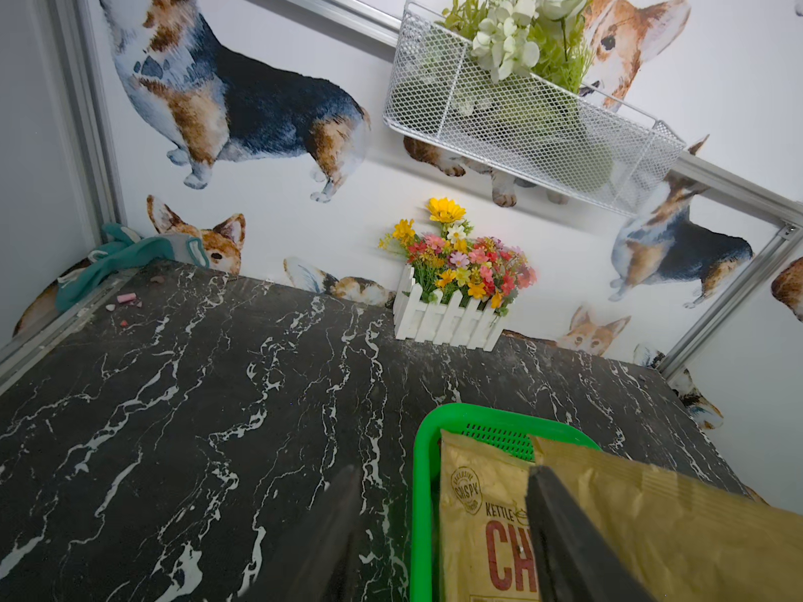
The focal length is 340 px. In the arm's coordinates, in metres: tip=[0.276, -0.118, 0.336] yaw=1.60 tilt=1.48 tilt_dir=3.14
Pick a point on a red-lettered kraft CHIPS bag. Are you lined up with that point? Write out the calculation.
Red-lettered kraft CHIPS bag: at (487, 565)
Where the gripper would land if it went straight down: below the image
Offset right in the image ≈ 0.131 m
Offset up in the image ≈ 0.087 m
Image right, in the arm's axes = (cos(yaw), sin(yaw)) = (cos(1.60), sin(1.60)) = (-0.029, 1.000)
Image up, in the arm's axes = (-sin(yaw), cos(yaw)) = (-1.000, -0.029)
Move = offset right × image right + offset up × image up = 0.131 × (-0.029, 1.000) + 0.087 × (-1.000, -0.029) = (-0.091, 0.128) m
New position = tip + move = (0.276, -0.118) + (-0.091, 0.128) = (0.185, 0.010) m
Distance to move = √((-0.091)² + 0.128²) = 0.157 m
Lined up (within 0.02 m)? 0.157 ≥ 0.02, so no
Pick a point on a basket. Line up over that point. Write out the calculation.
Basket: at (517, 124)
Where the gripper would land if it went straight down: below the image
Offset right in the image ≈ 0.065 m
Offset up in the image ≈ 0.398 m
Image right, in the arm's axes = (cos(yaw), sin(yaw)) = (cos(1.60), sin(1.60)) = (-0.029, 1.000)
Image up, in the arm's axes = (-sin(yaw), cos(yaw)) = (-1.000, -0.029)
Move = offset right × image right + offset up × image up = 0.065 × (-0.029, 1.000) + 0.398 × (-1.000, -0.029) = (-0.400, 0.053) m
New position = tip + move = (0.276, -0.118) + (-0.400, 0.053) = (-0.124, -0.065) m
Distance to move = √((-0.400)² + 0.053²) = 0.403 m
Lined up to begin with (within 0.02 m)? 0.403 ≥ 0.02, so no
